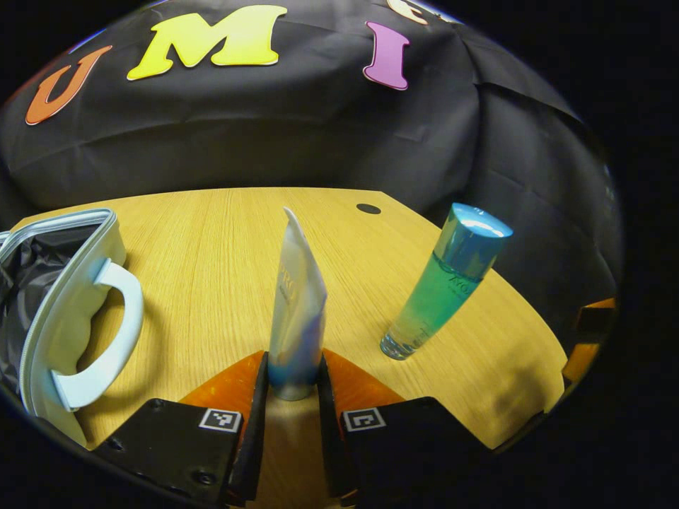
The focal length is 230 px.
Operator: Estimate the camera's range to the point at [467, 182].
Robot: ~25.9 inches
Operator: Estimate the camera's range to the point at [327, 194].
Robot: ~19.5 inches
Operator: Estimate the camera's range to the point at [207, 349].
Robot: ~5.2 inches
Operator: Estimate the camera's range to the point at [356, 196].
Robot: ~20.3 inches
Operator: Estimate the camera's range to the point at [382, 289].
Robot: ~9.5 inches
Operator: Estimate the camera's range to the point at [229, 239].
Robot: ~10.5 inches
